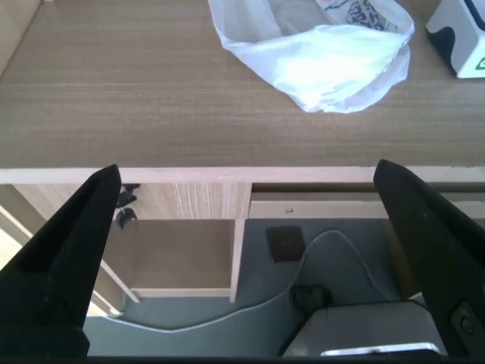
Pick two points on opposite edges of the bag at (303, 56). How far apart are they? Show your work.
Physical size ~ 20.8 cm
Opposite edges: (236, 56), (409, 56)
Apparent size = 409 - 236 = 173 px
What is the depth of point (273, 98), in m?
0.410
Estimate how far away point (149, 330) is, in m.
0.936
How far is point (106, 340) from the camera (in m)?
0.922
